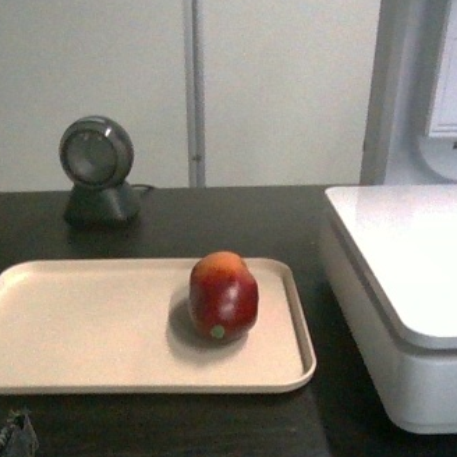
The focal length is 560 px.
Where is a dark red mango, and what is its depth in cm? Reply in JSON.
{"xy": [223, 297], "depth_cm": 45.7}
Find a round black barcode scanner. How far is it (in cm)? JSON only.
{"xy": [96, 173], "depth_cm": 71.1}
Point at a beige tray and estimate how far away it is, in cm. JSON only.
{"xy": [73, 342], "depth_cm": 49.0}
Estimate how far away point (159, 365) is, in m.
0.454
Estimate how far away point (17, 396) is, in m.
0.429
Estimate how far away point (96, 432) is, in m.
0.393
